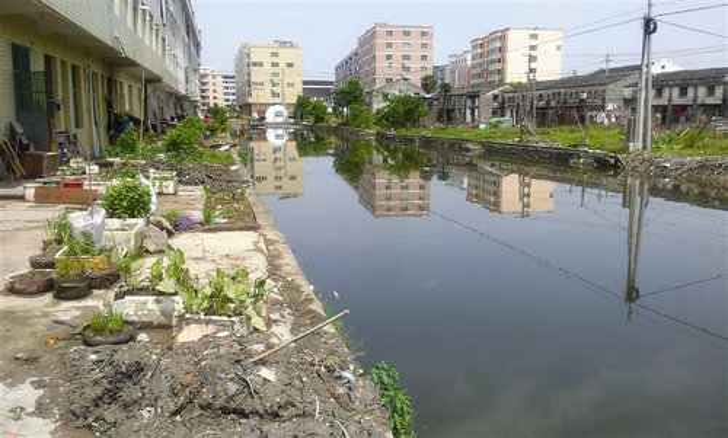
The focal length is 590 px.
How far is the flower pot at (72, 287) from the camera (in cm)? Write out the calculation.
Opposite edges: (53, 290), (91, 288)
True size ≈ 36.5 cm
Size in the image = √((91 - 53)² + (290 - 288)²) = 38 px
Distance = focal length · true size / size in the image = 590 · 36.5 / 38 = 566.7 cm
